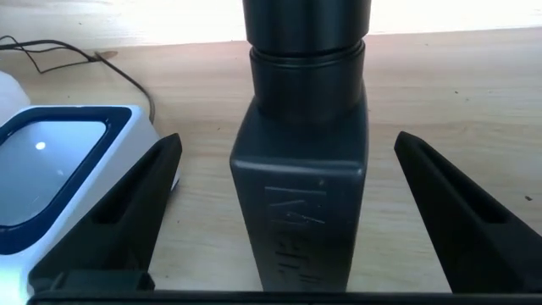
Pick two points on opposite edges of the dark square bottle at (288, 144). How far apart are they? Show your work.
Actual size ≈ 3.4 cm
Endpoints: (234, 144), (368, 146)
Size in the image = sqrt((368 - 234)^2 + (146 - 144)^2) = 134 px
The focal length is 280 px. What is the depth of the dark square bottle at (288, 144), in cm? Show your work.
Depth = focal length * actual size / size in the image = 280 * 3.4 / 134 = 7.1 cm
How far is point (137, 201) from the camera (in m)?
0.08
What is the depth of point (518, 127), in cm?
21.3
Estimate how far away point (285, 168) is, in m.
0.07
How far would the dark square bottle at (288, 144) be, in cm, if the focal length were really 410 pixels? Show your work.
Depth = focal length * actual size / size in the image = 410 * 3.4 / 134 = 10.4 cm
